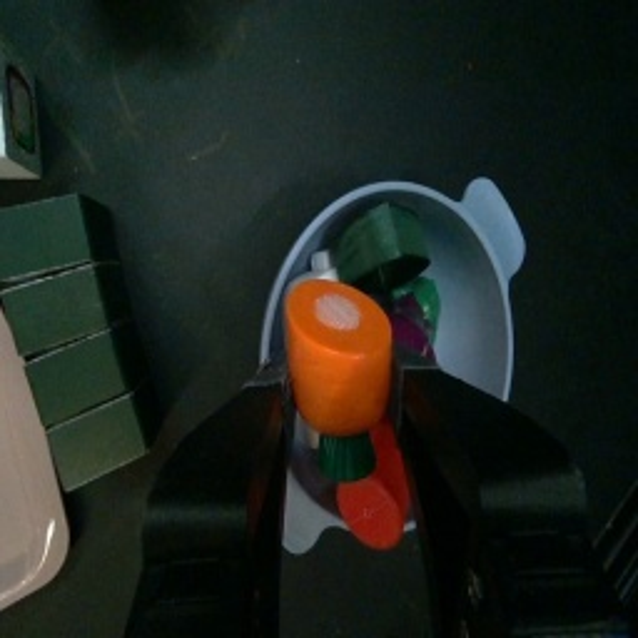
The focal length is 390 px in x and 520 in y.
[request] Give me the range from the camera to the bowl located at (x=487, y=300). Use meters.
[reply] Roughly 0.191 m.
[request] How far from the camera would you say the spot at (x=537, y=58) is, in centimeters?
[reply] Roughly 23.5 cm.
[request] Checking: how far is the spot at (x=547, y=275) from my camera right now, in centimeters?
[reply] Roughly 24.2 cm.
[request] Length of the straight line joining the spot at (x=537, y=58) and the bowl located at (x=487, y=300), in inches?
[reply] Roughly 5.1 in.
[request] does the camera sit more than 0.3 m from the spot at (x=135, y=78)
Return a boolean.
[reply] False
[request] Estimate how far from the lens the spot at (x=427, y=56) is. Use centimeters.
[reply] Roughly 22.0 cm.
